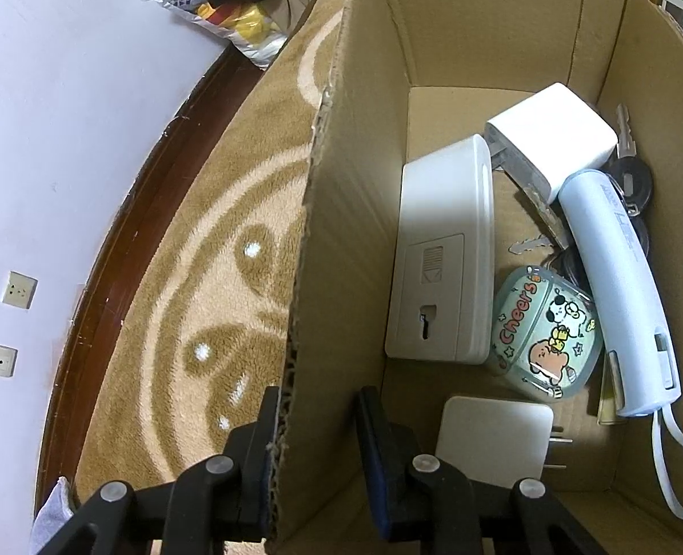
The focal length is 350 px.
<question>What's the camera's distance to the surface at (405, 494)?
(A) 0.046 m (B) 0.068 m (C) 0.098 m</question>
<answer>B</answer>
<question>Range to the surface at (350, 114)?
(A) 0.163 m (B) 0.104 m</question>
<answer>B</answer>
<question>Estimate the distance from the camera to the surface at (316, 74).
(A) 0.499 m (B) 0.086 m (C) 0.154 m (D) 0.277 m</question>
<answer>D</answer>
